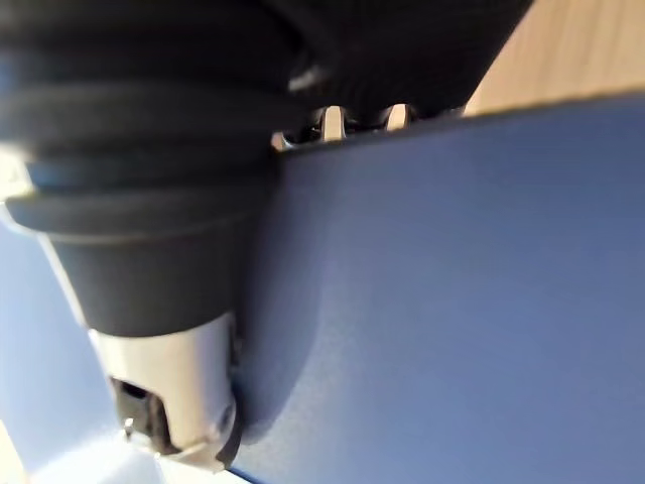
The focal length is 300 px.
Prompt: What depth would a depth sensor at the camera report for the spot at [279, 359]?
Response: 4.1 inches.

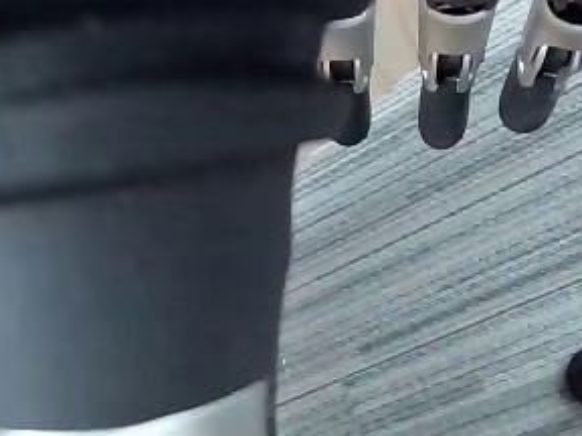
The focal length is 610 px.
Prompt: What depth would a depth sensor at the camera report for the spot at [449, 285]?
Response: 24.2 inches.

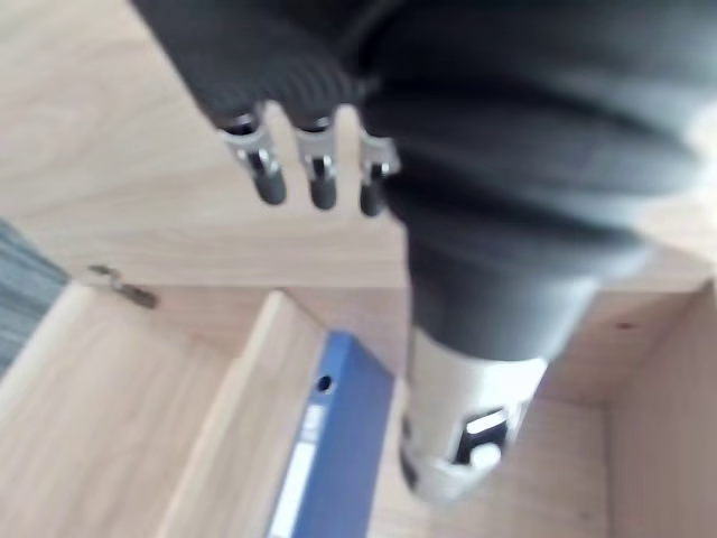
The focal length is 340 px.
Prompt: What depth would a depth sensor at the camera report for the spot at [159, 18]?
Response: 2.6 inches.

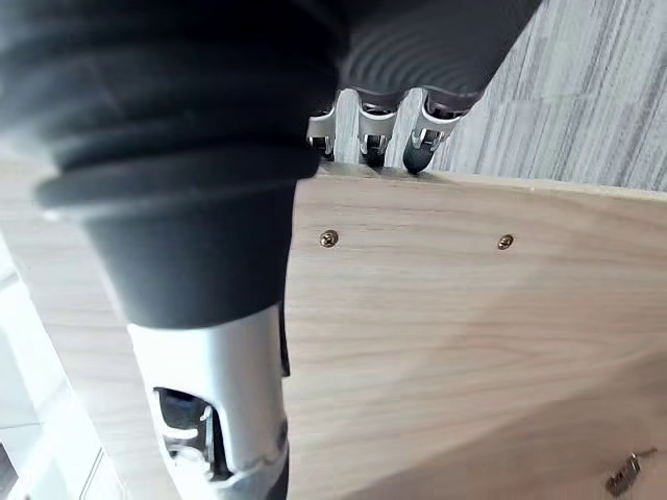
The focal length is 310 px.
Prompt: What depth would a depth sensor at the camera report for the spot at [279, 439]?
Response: 3.7 inches.

